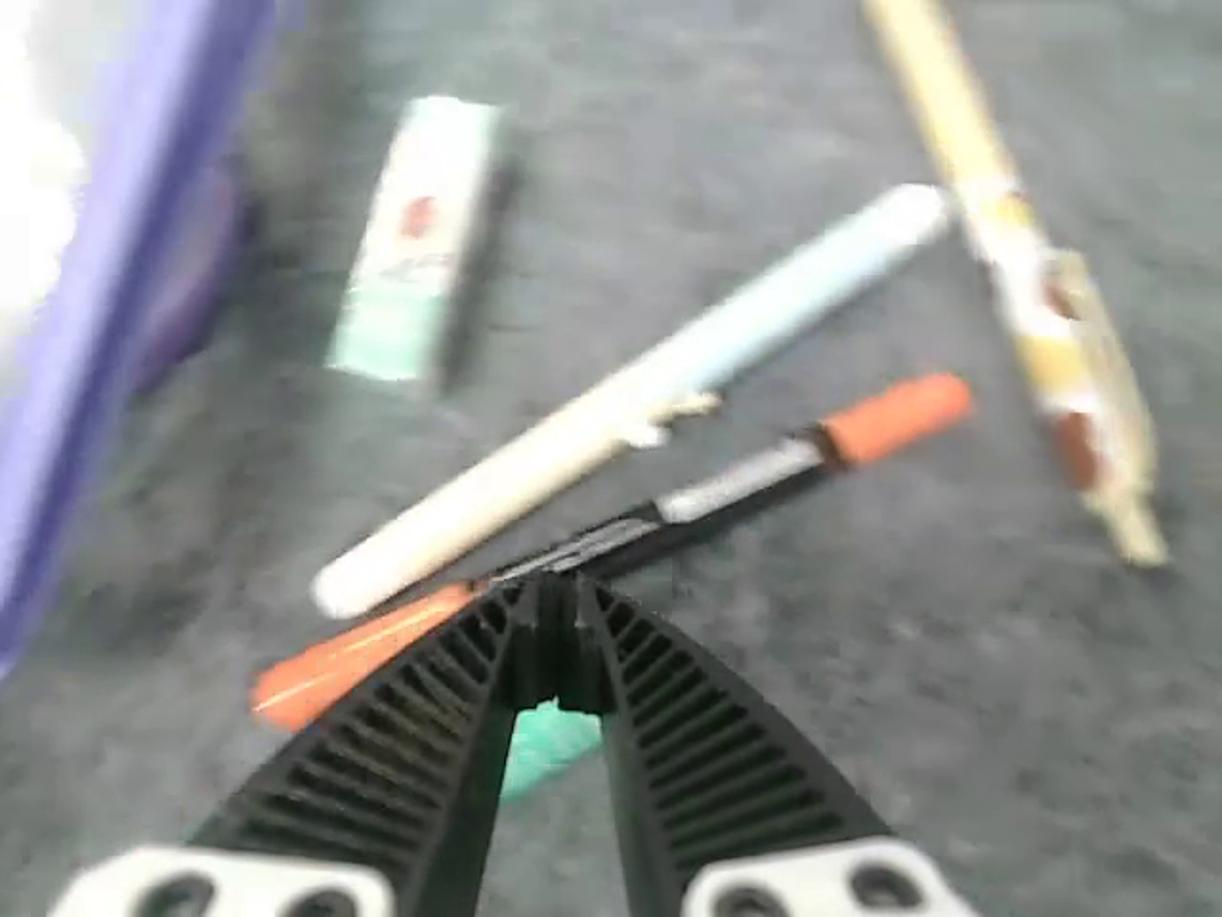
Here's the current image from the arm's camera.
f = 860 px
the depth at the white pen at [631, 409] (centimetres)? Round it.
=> 16
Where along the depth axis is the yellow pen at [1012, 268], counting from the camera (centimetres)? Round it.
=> 17
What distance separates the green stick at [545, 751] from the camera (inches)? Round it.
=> 6
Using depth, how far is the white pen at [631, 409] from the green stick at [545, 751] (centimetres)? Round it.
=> 6
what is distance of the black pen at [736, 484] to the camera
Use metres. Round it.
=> 0.16
